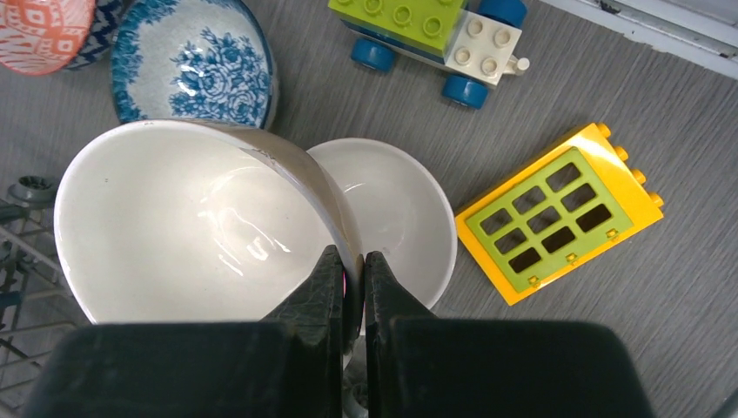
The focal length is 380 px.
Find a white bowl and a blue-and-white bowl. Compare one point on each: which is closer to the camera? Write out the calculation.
White bowl: pixel (398, 202), depth ≈ 22.6 cm
Blue-and-white bowl: pixel (193, 67), depth ≈ 27.2 cm
Comparison: 22.6 < 27.2
Closer: white bowl
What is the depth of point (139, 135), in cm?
12.4
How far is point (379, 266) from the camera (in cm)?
12.2
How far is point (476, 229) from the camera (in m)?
0.223
